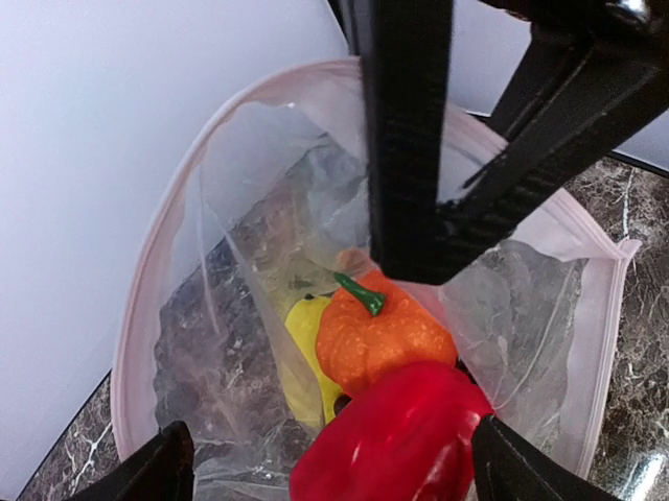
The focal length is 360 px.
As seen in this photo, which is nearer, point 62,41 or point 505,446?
point 505,446

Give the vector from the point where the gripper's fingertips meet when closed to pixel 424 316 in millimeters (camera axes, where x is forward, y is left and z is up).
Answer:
(83, -48, 21)

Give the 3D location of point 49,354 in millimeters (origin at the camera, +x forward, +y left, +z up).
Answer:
(434, 437, -162)

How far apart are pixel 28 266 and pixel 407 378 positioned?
51.3 centimetres

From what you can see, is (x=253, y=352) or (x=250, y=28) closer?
(x=253, y=352)

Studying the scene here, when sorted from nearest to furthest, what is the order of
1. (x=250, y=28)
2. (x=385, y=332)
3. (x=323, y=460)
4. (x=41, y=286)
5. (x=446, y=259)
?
1. (x=446, y=259)
2. (x=323, y=460)
3. (x=385, y=332)
4. (x=41, y=286)
5. (x=250, y=28)

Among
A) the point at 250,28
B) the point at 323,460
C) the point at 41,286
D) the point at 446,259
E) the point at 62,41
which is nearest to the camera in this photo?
the point at 446,259

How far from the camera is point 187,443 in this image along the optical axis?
9.0 cm

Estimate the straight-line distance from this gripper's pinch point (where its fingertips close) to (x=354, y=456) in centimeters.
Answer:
3.5

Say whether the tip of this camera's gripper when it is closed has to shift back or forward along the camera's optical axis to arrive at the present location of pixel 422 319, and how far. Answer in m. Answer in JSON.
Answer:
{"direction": "forward", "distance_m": 0.080}

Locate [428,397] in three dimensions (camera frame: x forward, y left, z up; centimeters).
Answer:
(12.5, -3.9, -5.5)

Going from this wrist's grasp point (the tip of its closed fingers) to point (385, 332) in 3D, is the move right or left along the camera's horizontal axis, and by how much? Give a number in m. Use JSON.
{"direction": "right", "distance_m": 0.026}

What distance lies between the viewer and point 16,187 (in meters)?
0.340

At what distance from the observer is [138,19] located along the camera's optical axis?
0.363 m

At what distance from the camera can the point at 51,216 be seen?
1.270 ft

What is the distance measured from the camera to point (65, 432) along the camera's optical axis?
454 millimetres

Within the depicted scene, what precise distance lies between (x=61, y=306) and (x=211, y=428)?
299 mm

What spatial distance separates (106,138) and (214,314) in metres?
0.285

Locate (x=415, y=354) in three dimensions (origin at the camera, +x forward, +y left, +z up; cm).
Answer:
(16.0, -4.2, -4.8)

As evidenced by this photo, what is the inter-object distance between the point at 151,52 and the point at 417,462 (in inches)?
20.58

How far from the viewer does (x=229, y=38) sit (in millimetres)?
456

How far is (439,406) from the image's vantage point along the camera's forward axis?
0.121m

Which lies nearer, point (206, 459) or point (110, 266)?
point (206, 459)

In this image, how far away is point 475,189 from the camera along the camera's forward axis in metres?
0.062

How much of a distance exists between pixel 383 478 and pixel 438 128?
117 mm

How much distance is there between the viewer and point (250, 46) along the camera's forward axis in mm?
482

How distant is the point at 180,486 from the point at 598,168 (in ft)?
1.597
